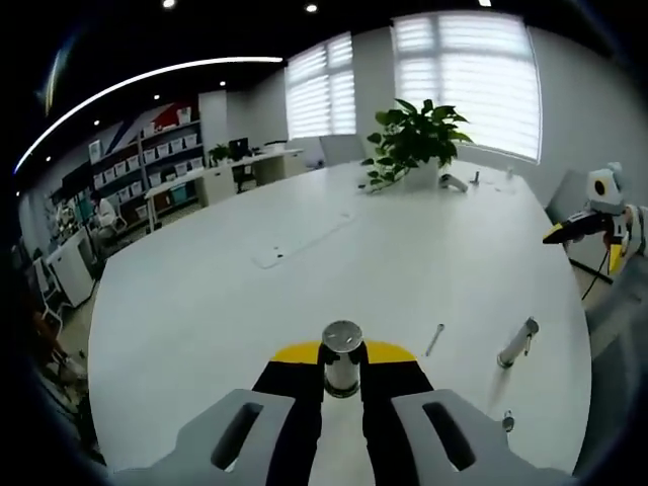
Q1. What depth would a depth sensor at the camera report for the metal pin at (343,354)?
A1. 9.4 cm

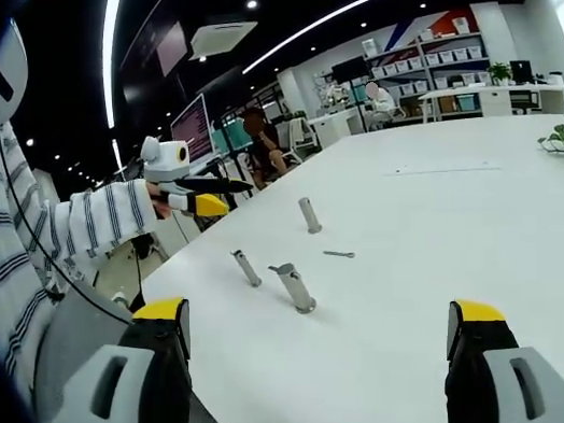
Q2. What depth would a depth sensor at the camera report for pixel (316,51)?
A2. 486.9 cm

